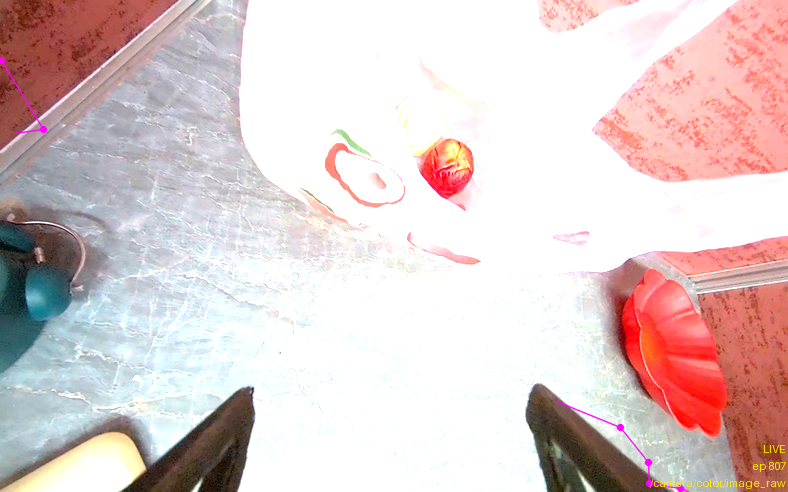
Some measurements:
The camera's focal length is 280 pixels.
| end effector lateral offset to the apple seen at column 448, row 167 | right 8.1 cm |
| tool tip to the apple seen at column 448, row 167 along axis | 30.7 cm |
